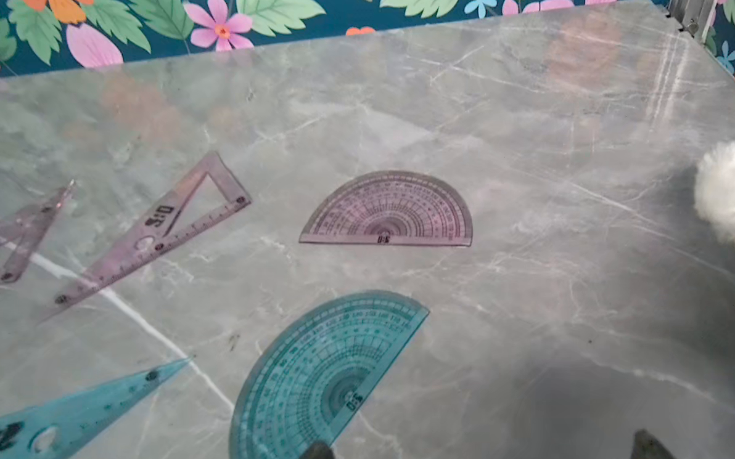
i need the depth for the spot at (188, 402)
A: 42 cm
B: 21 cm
B
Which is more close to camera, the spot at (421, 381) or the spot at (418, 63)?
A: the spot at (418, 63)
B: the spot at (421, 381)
B
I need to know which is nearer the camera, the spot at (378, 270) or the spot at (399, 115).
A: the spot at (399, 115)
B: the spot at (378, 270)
B
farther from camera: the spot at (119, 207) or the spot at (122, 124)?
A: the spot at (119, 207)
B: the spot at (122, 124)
B
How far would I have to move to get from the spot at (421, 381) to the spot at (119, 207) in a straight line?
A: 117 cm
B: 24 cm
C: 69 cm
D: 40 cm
B
